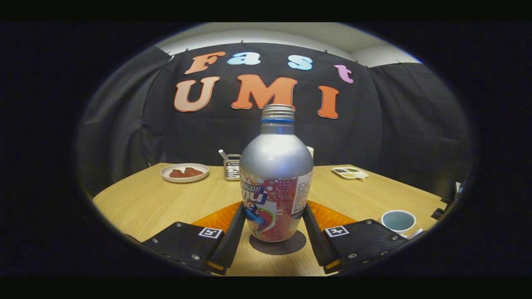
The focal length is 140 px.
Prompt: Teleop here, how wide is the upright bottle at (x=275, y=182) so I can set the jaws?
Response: Around 5.5 cm across.

